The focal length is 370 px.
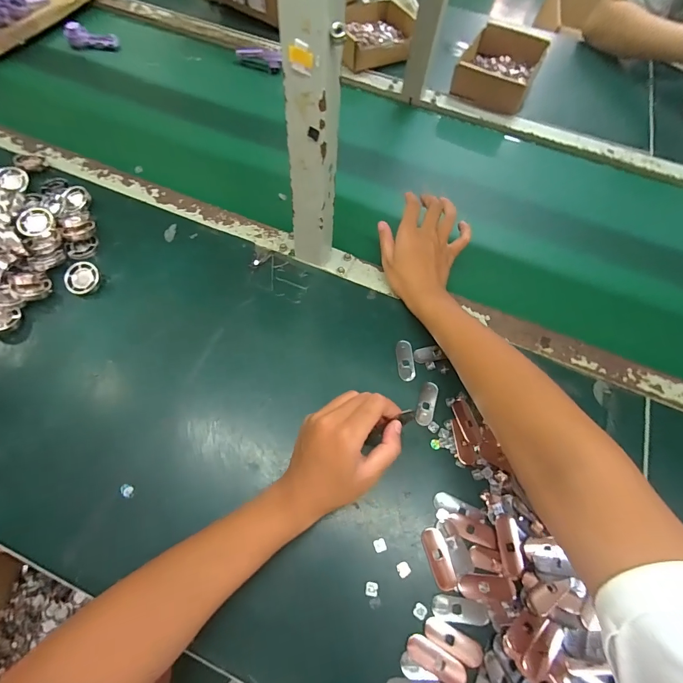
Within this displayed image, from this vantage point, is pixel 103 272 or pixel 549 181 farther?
pixel 549 181

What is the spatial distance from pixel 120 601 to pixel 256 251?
0.38 metres

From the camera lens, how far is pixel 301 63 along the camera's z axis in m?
0.29

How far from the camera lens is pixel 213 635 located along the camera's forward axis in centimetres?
30.2

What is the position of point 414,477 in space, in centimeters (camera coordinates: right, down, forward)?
(7.3, 13.7, 37.4)

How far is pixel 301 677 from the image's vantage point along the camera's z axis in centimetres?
29.8

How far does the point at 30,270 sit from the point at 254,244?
0.26 metres

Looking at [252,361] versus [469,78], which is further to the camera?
[469,78]

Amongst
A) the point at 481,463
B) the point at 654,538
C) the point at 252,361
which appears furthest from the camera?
the point at 252,361

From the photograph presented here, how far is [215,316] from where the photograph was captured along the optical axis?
44.8cm

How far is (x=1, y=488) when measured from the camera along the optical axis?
34.6 centimetres

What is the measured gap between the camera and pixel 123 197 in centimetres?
52.5

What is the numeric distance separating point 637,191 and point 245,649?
34.33 inches

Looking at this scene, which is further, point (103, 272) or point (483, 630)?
point (103, 272)

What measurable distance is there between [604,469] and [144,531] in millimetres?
376

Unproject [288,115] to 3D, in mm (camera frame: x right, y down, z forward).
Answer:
(-46, -200, 328)

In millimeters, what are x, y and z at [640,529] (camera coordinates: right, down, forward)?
(176, 111, 219)

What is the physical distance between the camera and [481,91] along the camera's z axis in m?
0.69

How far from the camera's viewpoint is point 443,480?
376mm

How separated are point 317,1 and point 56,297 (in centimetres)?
41.7

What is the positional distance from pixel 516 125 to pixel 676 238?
361 millimetres

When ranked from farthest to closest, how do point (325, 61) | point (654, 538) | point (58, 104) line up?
point (58, 104) → point (325, 61) → point (654, 538)

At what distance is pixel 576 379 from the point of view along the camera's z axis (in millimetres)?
431
